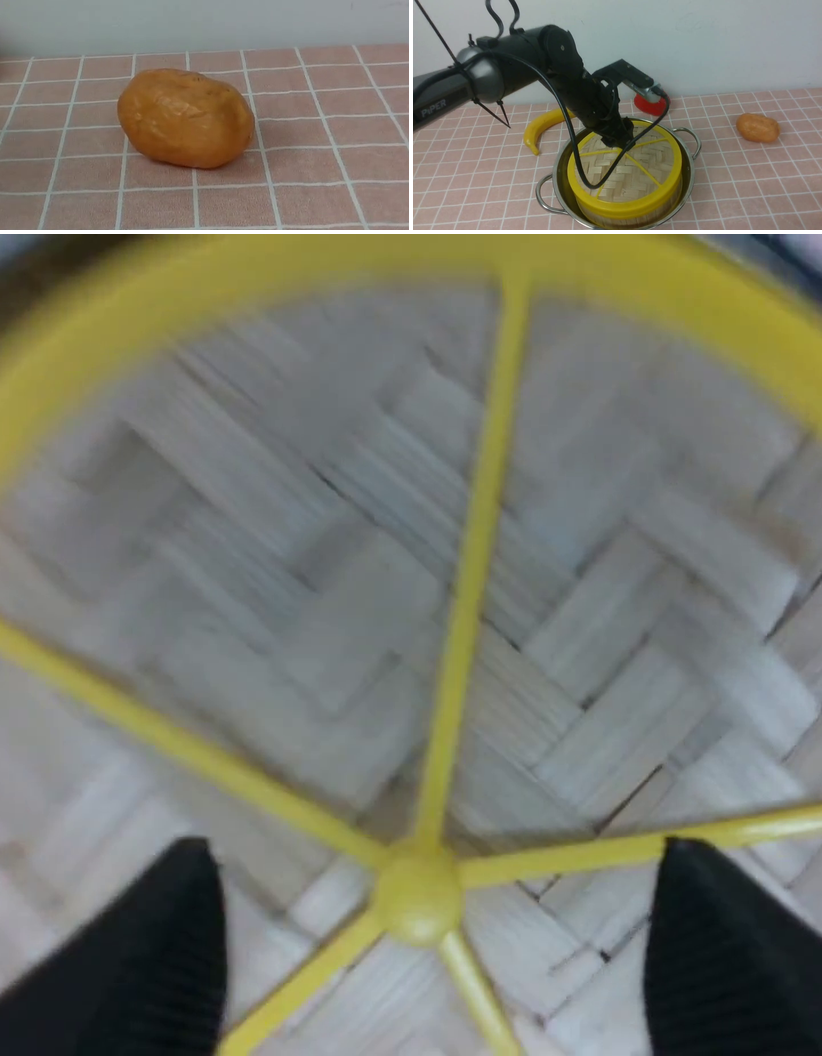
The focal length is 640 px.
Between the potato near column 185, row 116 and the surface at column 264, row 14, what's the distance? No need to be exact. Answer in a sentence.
The 3D distance between the potato near column 185, row 116 and the surface at column 264, row 14 comes to 21 cm.
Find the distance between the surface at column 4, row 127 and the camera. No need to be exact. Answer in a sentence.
The photo places the surface at column 4, row 127 at a depth of 47 cm.
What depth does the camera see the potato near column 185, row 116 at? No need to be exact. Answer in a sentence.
Seen from the camera, the potato near column 185, row 116 lies at a depth of 39 cm.
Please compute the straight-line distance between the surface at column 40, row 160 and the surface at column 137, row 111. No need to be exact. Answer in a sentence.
In the real scene, the surface at column 40, row 160 and the surface at column 137, row 111 are separated by 8 cm, point to point.
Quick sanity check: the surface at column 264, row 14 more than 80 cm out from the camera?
no
